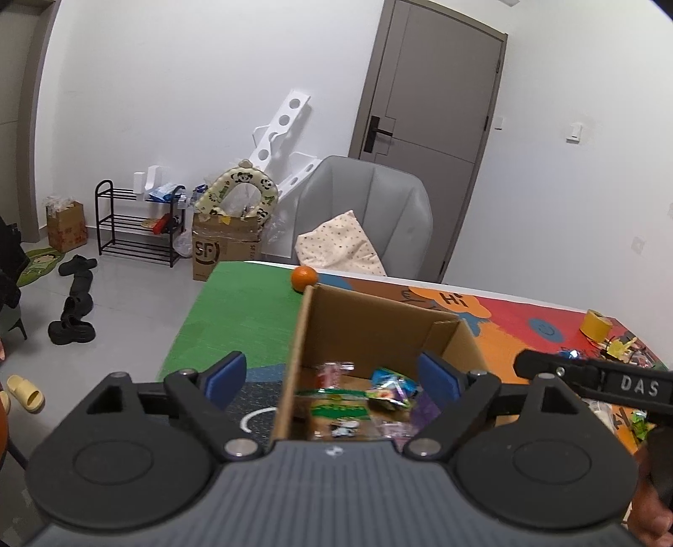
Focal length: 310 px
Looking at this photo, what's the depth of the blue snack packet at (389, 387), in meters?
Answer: 0.269
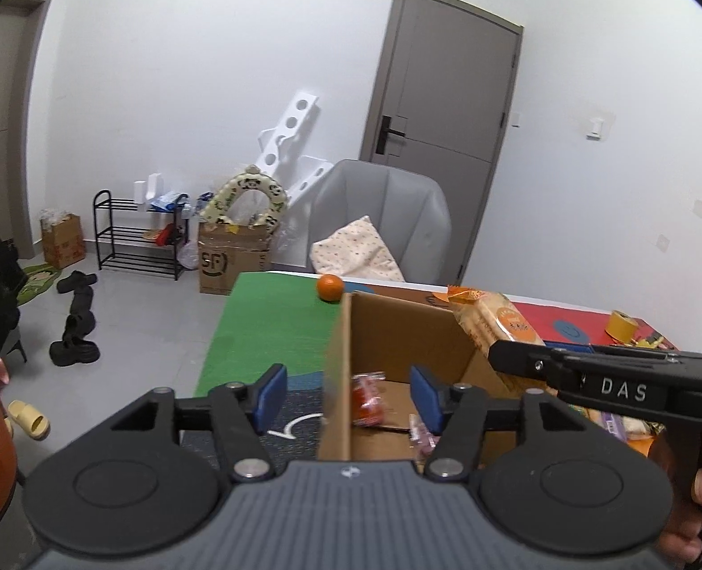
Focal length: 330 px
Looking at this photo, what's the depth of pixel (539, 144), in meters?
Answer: 1.483
